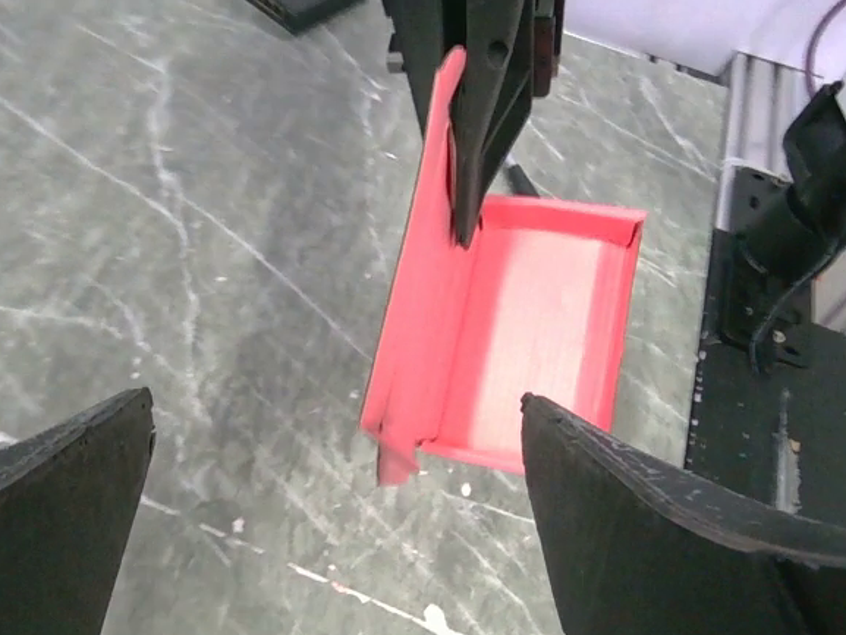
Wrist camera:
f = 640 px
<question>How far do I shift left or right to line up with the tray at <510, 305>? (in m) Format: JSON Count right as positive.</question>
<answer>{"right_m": 0.08}</answer>
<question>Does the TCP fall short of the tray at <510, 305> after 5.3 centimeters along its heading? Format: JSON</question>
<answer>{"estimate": true}</answer>
